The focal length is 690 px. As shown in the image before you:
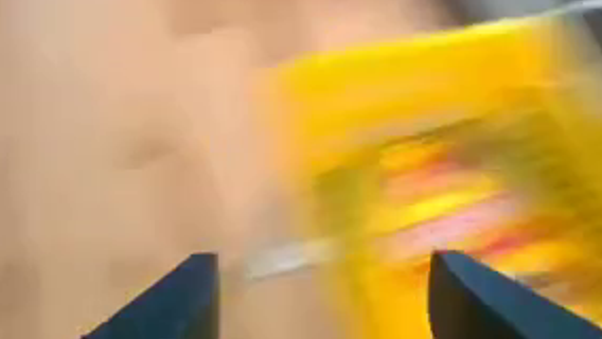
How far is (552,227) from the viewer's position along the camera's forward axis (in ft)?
0.870

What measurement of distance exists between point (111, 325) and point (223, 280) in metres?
0.315

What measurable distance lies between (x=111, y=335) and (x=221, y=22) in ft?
1.405

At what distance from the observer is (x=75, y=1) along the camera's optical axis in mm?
464

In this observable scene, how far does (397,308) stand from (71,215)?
22.5 centimetres

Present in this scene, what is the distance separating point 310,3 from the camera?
0.515 metres

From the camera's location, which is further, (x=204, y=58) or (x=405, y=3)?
(x=405, y=3)

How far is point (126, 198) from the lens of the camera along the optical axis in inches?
15.78

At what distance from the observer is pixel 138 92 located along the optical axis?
0.440 meters

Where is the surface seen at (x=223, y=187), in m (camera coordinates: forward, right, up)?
(0.420, -0.047, -0.011)

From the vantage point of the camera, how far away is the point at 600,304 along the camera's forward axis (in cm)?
25.1

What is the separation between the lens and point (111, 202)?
0.397 meters

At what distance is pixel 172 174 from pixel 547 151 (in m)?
0.227

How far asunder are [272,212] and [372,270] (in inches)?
7.34

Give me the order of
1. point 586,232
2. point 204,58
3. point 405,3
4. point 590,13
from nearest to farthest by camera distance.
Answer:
1. point 586,232
2. point 590,13
3. point 204,58
4. point 405,3

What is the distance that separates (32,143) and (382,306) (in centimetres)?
26.0

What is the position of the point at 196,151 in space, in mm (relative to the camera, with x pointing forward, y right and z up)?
(428, -65, 11)

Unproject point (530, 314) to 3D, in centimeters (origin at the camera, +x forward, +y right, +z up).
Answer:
(8.3, 2.7, -1.7)

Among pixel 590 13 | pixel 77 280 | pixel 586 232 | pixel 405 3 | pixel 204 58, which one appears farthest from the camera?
pixel 405 3

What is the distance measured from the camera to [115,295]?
0.370 metres

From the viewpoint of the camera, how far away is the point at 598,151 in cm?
25.1

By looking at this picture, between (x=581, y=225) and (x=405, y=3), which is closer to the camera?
(x=581, y=225)

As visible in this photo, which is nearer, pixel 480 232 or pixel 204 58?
pixel 480 232
